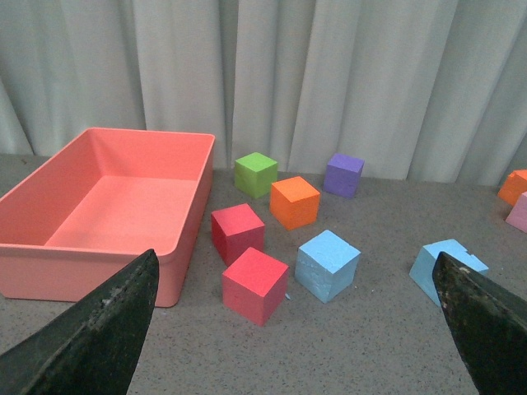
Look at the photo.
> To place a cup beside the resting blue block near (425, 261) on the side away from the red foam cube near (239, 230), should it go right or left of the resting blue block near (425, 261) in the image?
Right
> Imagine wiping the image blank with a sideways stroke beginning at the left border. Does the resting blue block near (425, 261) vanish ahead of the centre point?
No
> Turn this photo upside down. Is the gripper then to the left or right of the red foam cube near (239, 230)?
Left
